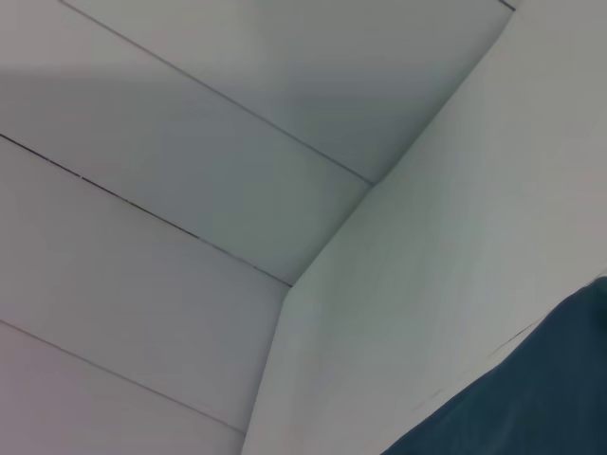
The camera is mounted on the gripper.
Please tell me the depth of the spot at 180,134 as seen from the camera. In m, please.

1.158 meters

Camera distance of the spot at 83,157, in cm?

124.1 centimeters

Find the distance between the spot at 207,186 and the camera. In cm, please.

122.9 centimeters

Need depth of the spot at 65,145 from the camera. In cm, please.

123.0 centimeters

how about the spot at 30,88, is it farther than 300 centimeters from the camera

no

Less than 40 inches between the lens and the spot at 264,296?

no

